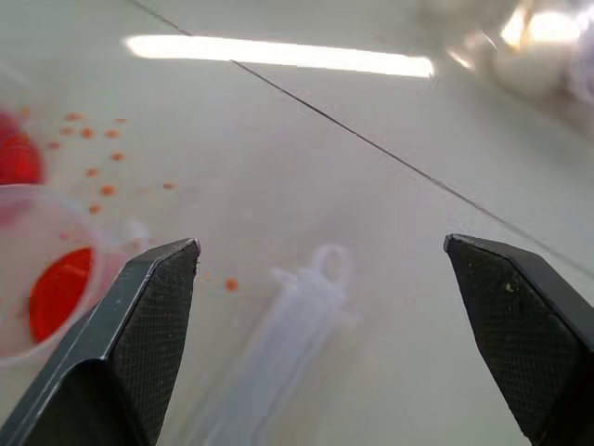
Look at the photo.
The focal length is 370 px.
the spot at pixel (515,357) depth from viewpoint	7 centimetres
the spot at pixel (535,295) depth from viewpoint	7 centimetres
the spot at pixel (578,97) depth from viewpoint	29 centimetres
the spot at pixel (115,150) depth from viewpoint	26 centimetres
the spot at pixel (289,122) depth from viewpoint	29 centimetres
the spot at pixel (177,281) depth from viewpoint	8 centimetres
